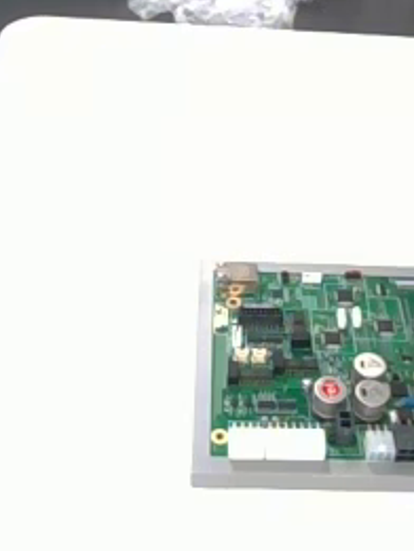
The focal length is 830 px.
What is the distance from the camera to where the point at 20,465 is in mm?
605

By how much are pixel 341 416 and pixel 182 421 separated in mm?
202

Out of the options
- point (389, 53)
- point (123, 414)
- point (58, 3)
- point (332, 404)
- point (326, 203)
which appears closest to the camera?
point (332, 404)

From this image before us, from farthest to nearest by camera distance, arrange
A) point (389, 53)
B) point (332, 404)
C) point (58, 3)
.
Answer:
point (58, 3)
point (389, 53)
point (332, 404)

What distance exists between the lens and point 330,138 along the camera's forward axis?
3.011 feet

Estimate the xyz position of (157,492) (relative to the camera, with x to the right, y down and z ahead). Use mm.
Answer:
(-34, 153, 592)

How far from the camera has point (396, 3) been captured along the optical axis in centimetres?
251.9

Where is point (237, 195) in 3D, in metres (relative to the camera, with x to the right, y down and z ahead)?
(0.032, -0.082, 0.837)

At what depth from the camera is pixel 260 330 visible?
0.509 m

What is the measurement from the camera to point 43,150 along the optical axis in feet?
2.882

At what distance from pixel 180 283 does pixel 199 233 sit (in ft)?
0.235

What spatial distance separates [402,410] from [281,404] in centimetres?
6.9

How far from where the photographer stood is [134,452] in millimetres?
617

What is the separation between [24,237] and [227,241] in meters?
0.189

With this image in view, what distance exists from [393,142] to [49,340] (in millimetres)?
456

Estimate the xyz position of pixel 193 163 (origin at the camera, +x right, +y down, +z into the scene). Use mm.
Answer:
(-14, -118, 874)

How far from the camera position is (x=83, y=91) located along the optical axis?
3.185ft

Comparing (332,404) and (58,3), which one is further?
(58,3)

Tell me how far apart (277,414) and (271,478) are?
0.040 m

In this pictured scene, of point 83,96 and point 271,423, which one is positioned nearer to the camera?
point 271,423

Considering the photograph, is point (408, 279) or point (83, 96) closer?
point (408, 279)

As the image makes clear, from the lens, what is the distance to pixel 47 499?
0.586 metres

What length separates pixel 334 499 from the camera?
0.593 m
